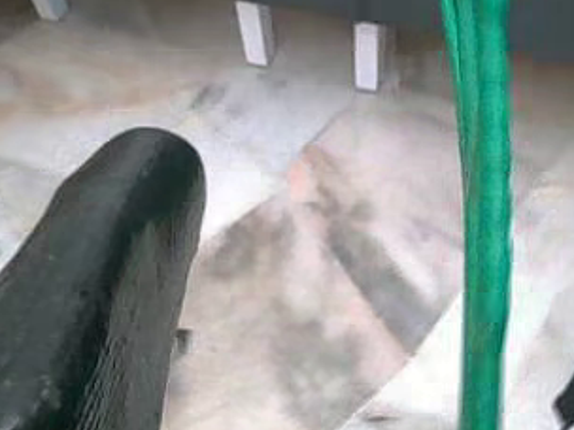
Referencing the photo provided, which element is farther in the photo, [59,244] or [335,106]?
[335,106]

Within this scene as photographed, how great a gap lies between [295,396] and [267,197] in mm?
285

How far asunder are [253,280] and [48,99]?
47.1cm

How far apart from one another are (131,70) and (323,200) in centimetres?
40.4

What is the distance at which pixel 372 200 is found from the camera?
1.031m

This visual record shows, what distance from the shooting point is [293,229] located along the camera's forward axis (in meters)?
1.020

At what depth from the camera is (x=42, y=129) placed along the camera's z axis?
45.71 inches

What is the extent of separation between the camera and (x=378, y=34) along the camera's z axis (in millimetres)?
1045

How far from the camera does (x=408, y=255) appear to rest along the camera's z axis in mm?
977

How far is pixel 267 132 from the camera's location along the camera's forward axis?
1.119 m

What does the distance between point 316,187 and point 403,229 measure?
0.136m

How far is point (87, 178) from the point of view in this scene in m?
0.089

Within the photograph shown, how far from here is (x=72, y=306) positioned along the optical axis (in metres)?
0.066

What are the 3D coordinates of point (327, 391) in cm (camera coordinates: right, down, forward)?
(4.9, 19.9, 88.7)

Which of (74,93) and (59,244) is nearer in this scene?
(59,244)

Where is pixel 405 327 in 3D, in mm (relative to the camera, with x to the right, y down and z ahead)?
(143, 133, 921)

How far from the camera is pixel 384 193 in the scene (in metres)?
1.038

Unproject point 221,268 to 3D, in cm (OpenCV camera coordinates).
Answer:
(-7.9, 6.7, 99.4)

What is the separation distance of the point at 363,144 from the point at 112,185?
3.349 ft
